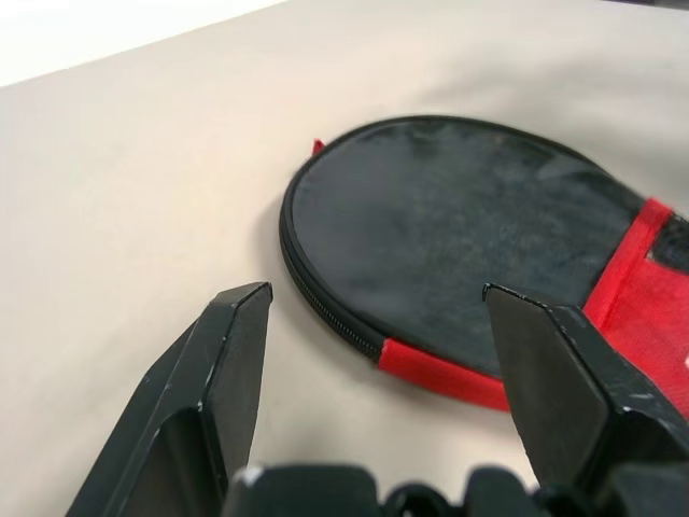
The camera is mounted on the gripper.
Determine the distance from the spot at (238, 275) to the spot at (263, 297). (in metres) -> ~0.117 m
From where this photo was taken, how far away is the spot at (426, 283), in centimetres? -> ~18.5 cm
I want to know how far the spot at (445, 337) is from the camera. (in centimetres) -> ~15.8 cm
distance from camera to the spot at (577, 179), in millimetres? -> ~239 mm
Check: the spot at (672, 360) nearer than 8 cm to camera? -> no
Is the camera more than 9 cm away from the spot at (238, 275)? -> yes
